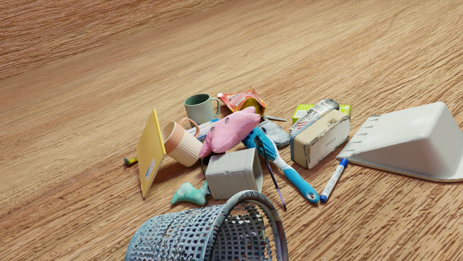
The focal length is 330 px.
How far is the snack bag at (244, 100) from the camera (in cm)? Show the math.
Endpoints: (217, 97), (266, 105)
Physical size ≈ 16.4 cm
Size in pixels = sqrt((266 - 217)^2 + (105 - 97)^2) = 50 px
Distance = focal length * physical size / size in pixels = 330 * 16.4 / 50 = 108.2 cm
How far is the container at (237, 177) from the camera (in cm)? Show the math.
Endpoints: (206, 179), (261, 168)
Physical size ≈ 13.2 cm
Size in pixels = sqrt((261 - 206)^2 + (179 - 168)^2) = 56 px
Distance = focal length * physical size / size in pixels = 330 * 13.2 / 56 = 77.8 cm
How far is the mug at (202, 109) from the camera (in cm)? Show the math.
Endpoints: (184, 105), (220, 105)
Physical size ≈ 11.4 cm
Size in pixels = 220 - 184 = 36 px
Distance = focal length * physical size / size in pixels = 330 * 11.4 / 36 = 104.5 cm
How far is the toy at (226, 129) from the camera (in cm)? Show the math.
Endpoints: (200, 149), (260, 116)
Physical size ≈ 17.1 cm
Size in pixels = sqrt((260 - 200)^2 + (149 - 116)^2) = 68 px
Distance = focal length * physical size / size in pixels = 330 * 17.1 / 68 = 83.0 cm
